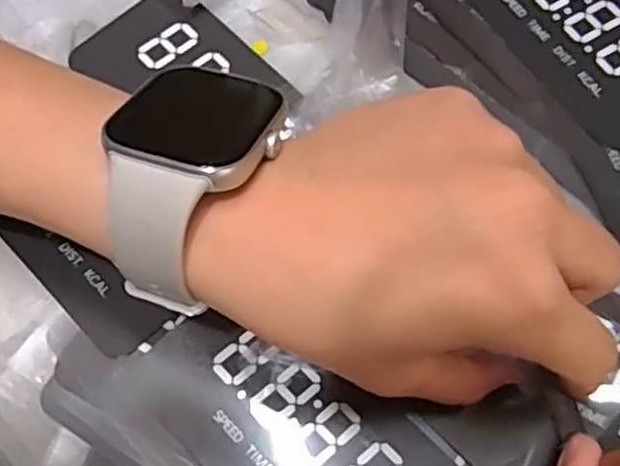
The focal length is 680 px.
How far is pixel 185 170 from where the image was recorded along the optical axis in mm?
164

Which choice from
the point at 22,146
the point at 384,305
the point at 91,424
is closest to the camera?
the point at 384,305

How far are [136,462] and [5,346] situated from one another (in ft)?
0.21

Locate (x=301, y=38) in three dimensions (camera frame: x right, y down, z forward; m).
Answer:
(-0.004, -0.081, 0.285)

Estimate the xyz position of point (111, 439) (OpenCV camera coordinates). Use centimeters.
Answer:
(-6.6, 6.9, 22.3)

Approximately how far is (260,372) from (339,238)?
0.275 ft

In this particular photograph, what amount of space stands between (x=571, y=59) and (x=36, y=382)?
23.5cm

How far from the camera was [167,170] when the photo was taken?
0.16m

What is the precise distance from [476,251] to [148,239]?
0.08 meters

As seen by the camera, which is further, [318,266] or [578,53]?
[578,53]

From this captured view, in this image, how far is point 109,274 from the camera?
24.6 cm

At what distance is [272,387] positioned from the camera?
0.23 meters

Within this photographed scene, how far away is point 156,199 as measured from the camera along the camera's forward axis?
16.6 centimetres

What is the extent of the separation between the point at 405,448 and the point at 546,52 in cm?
16.5

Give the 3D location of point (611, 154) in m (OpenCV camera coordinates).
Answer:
(0.114, -0.029, 0.259)

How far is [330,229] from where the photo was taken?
169mm

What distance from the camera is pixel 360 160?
6.99 inches

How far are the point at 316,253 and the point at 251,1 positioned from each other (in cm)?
16.2

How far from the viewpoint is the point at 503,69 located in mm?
272

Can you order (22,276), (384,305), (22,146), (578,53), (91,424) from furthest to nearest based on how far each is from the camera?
(578,53), (22,276), (91,424), (22,146), (384,305)

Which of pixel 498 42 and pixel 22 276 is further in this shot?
pixel 498 42

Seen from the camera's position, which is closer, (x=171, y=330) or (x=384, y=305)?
(x=384, y=305)

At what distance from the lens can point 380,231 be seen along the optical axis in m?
0.17
